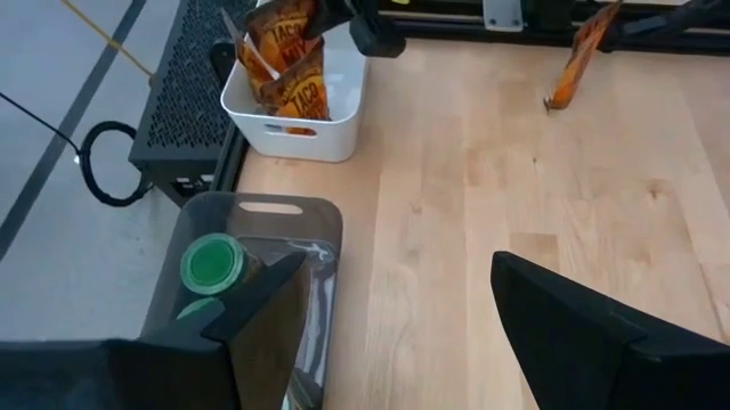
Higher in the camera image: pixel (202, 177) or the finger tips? pixel (202, 177)
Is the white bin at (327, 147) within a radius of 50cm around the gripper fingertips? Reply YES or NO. YES
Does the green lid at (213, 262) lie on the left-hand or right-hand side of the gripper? left
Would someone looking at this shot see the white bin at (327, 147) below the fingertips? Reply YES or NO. NO
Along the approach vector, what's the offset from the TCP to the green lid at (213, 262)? 0.133m
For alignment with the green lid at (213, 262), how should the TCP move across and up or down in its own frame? left 0.119m, then down 0.068m
